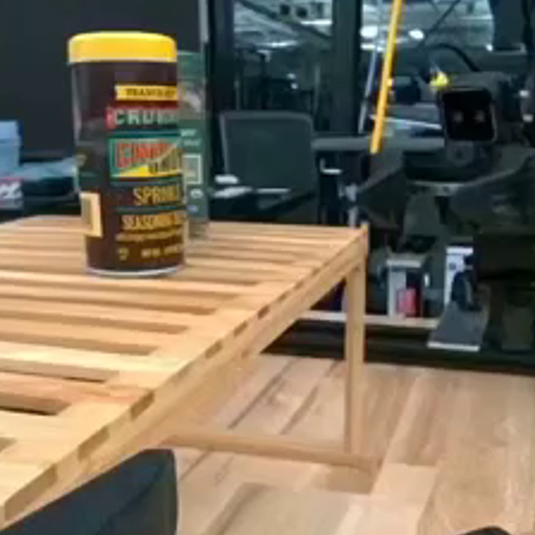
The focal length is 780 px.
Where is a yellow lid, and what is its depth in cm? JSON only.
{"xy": [91, 46], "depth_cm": 33.6}
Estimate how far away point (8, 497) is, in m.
0.166
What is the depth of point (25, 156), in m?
3.645
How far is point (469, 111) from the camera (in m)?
0.579
